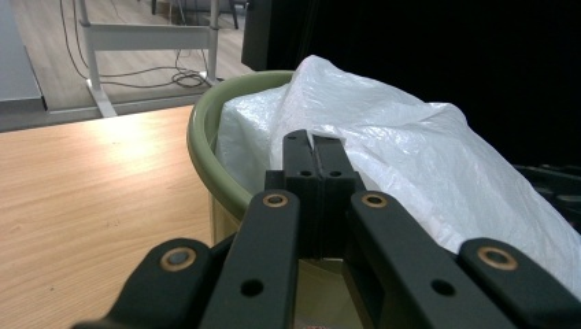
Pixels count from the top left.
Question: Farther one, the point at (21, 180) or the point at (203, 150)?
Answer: the point at (21, 180)

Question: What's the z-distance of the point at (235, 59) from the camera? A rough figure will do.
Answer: ~2.7 meters

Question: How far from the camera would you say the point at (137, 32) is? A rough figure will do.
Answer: ~1.7 meters

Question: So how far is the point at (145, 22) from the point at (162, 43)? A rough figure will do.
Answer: ~1.6 meters

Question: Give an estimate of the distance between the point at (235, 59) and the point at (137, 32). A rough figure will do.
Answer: ~1.1 meters

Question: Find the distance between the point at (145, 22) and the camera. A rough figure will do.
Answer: ~3.0 meters

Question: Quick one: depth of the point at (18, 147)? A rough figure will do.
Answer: ~0.4 meters

